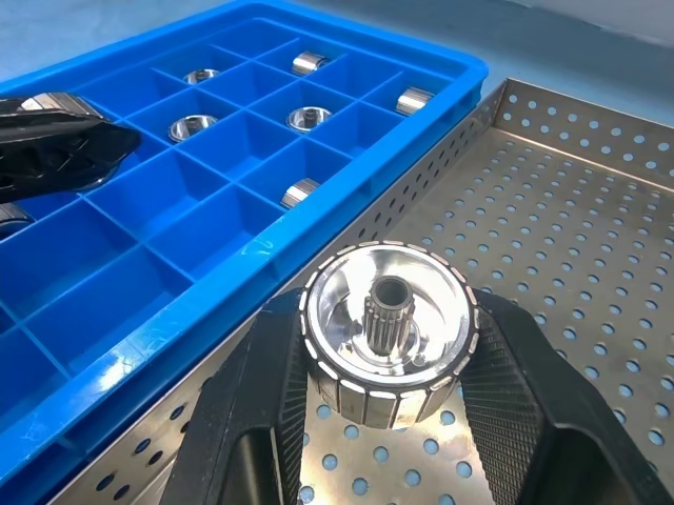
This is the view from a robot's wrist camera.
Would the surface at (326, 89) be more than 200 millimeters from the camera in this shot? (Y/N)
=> Y
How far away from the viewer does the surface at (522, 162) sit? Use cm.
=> 31.1 centimeters
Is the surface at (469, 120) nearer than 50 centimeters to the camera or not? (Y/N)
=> Y
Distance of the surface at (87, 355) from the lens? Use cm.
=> 19.3 centimeters
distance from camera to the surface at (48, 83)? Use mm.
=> 260 millimeters
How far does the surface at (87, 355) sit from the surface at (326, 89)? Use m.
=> 0.219 meters
